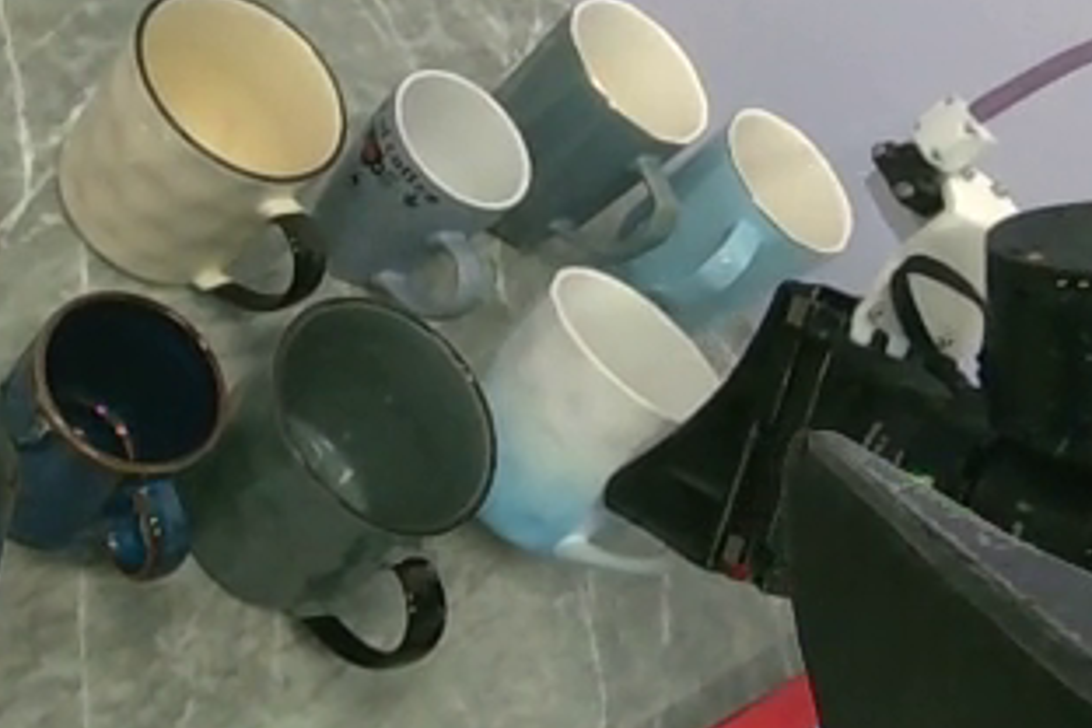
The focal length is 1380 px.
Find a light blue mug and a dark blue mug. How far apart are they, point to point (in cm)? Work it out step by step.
Light blue mug: pixel (768, 215), depth ≈ 63.3 cm
Dark blue mug: pixel (113, 404), depth ≈ 46.7 cm
Difference in the image plane ≈ 27.2 cm
Depth difference = 63.3 - 46.7 = 16.6 cm
Total distance = sqrt(difference in the image plane^2 + depth difference^2) = sqrt(27.2^2 + 16.6^2) = 31.9 cm
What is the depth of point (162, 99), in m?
0.507
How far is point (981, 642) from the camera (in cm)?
9.4
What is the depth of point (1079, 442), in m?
0.349
